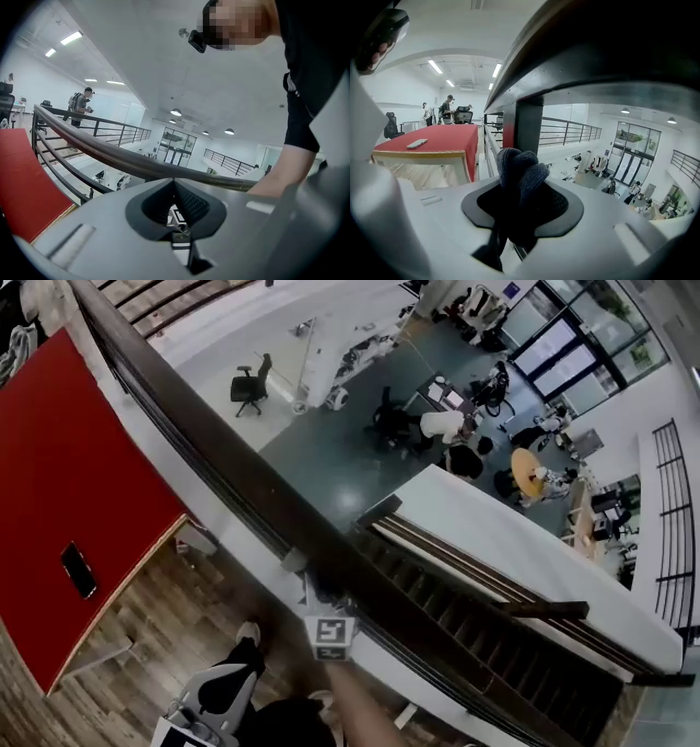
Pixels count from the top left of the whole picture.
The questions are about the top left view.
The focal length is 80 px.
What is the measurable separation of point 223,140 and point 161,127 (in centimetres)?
534.5

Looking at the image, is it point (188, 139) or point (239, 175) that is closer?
point (239, 175)

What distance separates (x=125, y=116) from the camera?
417.0 cm

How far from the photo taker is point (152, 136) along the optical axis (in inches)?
283.29

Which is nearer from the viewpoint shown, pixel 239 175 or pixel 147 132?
pixel 239 175

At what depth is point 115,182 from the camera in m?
2.53

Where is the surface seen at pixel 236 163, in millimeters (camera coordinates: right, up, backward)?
(3398, -1236, -3869)

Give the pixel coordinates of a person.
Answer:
(81, 104)

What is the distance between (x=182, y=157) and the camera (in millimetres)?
8171

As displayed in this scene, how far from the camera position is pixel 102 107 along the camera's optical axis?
3.88m

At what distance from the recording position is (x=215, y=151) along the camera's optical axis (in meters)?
6.43

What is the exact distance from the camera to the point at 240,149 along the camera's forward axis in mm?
4308

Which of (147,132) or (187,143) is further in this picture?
(187,143)

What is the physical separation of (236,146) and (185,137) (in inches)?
178.11

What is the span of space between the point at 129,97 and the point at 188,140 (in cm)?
611.4

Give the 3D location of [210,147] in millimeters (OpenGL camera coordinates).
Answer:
(3329, -557, -7275)

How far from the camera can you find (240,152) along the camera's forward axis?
167.18 inches

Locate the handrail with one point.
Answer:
(110, 156)

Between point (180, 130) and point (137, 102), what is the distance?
458.8 cm
